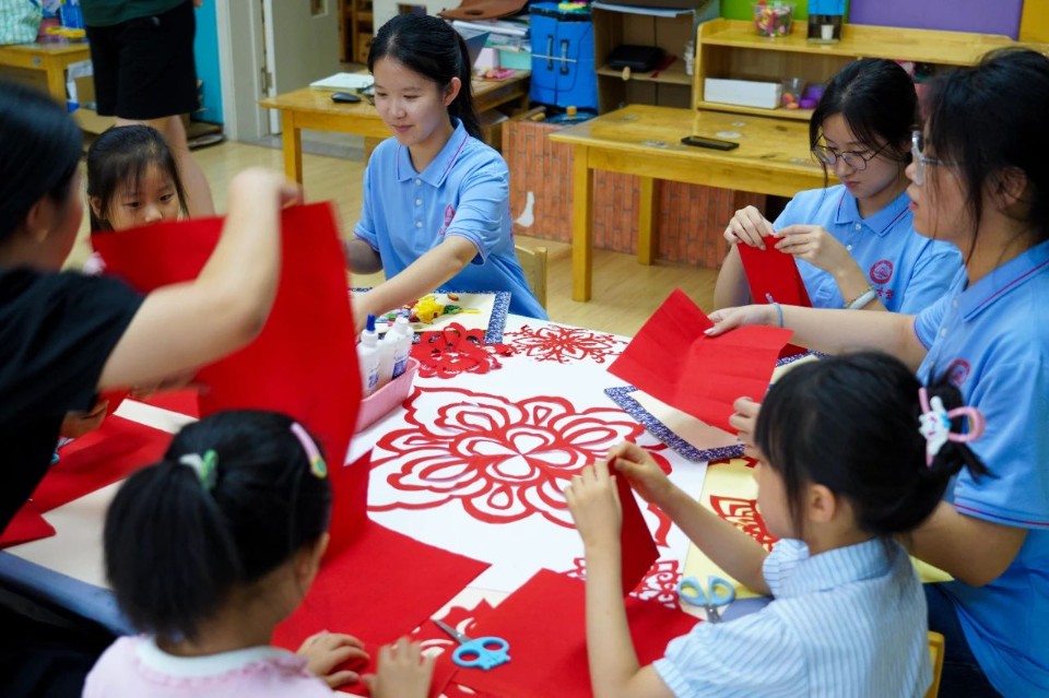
Prompt: Which sits further from the lens, the blue scissors located at (476, 649) or the cardboard box?
A) the blue scissors B) the cardboard box
Response: B) the cardboard box

Prompt: Distance, the blue scissors located at (476, 649) to the cardboard box located at (743, 93)?
A) 68 cm B) 148 cm C) 324 cm D) 709 cm
Response: C) 324 cm

Prompt: Does the glue bottle located at (368, 357) lie beyond 150 cm of the camera?
A) No B) Yes
Response: B) Yes

Prompt: Say the depth of the eyeglasses located at (845, 156).
A) 274 cm B) 393 cm
Response: A) 274 cm

Prompt: How far back from the lens is the hair clip located at (942, 424)?
A) 185 cm B) 1303 cm C) 355 cm D) 680 cm
Response: A) 185 cm

